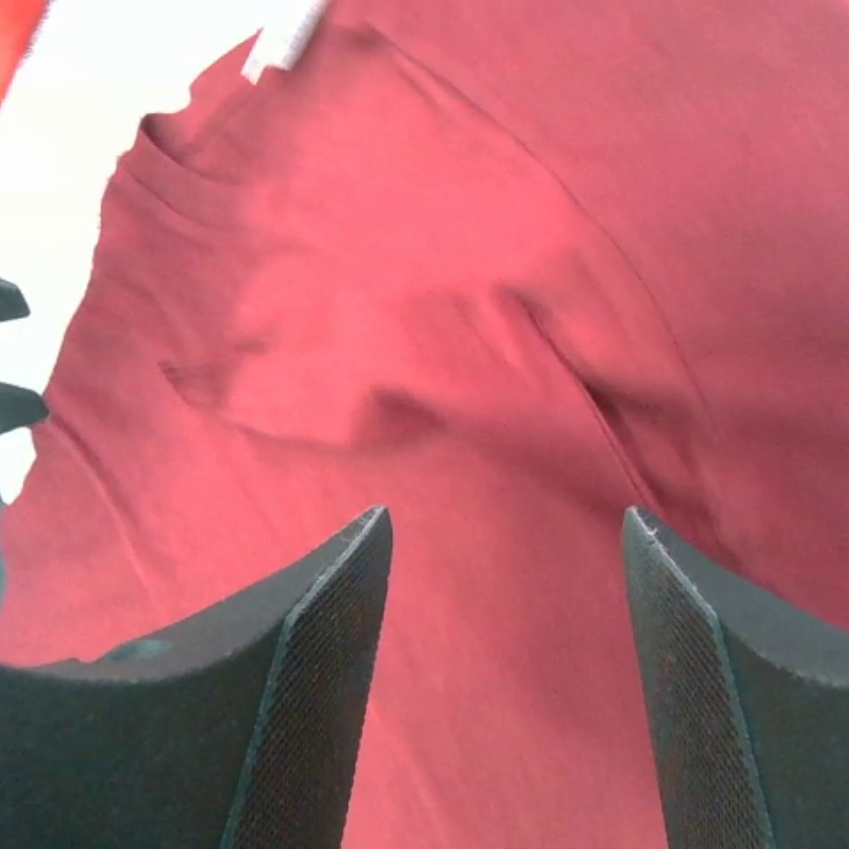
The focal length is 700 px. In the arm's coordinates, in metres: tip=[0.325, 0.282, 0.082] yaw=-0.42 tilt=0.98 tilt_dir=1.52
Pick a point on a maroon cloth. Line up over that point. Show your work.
Maroon cloth: pixel (517, 269)
Going straight down, the gripper lands at: (610, 501)
Error right in the picture ≈ -0.030 m
Error up in the picture ≈ 0.072 m
Picture right, in the arm's axes = (cos(yaw), sin(yaw)) = (cos(-0.42), sin(-0.42)) = (0.913, -0.408)
Picture up, in the arm's axes = (-sin(yaw), cos(yaw)) = (0.408, 0.913)
Move = error right × picture right + error up × picture up = -0.030 × (0.913, -0.408) + 0.072 × (0.408, 0.913) = (0.002, 0.078) m
Goal = tip + move = (0.325, 0.282) + (0.002, 0.078) = (0.327, 0.360) m
Length of the move = √(0.002² + 0.078²) = 0.078 m
Lined up before moving (within 0.02 m)? 0.078 ≥ 0.02, so no
